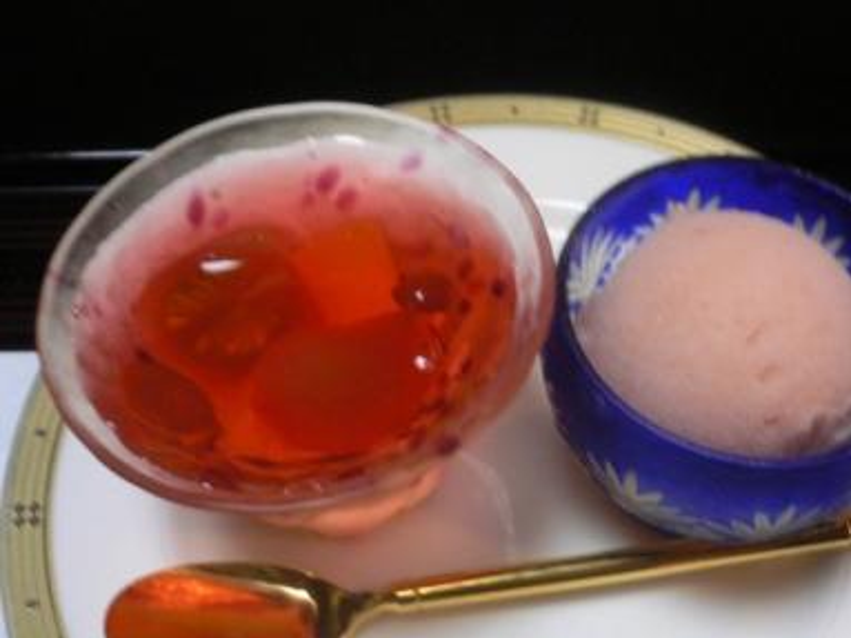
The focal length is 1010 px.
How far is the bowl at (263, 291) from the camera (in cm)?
21.2
